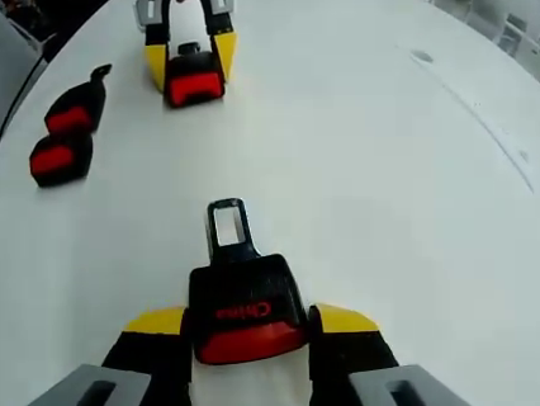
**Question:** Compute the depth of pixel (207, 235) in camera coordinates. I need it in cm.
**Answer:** The camera is 14.5 cm from pixel (207, 235).

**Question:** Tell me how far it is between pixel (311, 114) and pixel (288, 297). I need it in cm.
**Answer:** That's roughly 15.5 cm.

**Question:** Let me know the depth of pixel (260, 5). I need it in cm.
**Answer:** It's about 43.0 cm away.

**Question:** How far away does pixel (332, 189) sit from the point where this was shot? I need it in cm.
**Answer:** It's roughly 16.8 cm from the lens.

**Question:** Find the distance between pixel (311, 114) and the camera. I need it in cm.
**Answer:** Around 21.3 cm.

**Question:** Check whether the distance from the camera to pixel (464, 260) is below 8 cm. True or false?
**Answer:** false

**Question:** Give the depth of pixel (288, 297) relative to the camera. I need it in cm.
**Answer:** Somewhere near 10.9 cm.

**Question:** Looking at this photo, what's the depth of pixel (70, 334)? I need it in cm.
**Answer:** It's about 10.3 cm away.

